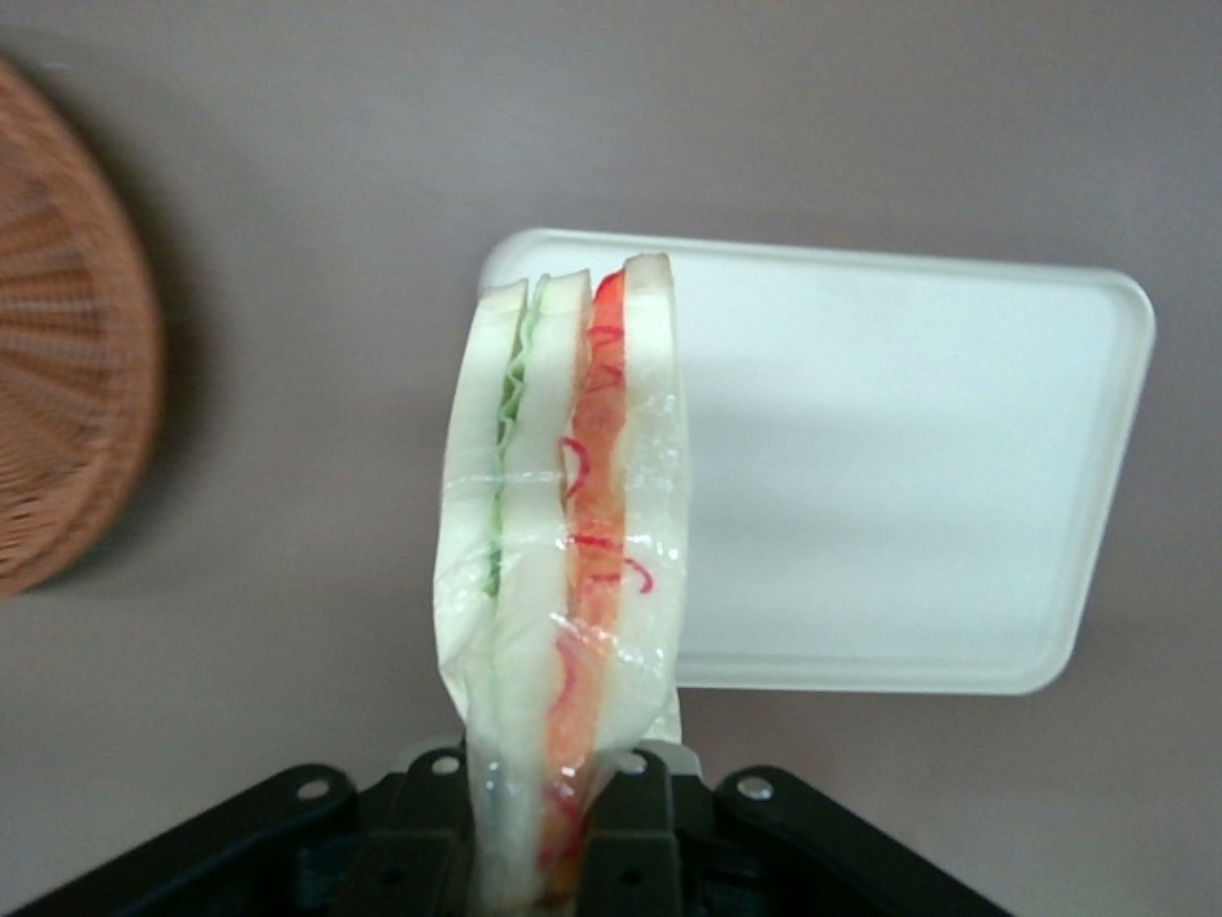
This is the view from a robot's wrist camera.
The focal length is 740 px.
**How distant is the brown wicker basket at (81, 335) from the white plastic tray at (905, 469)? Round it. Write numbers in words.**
Forty-six centimetres.

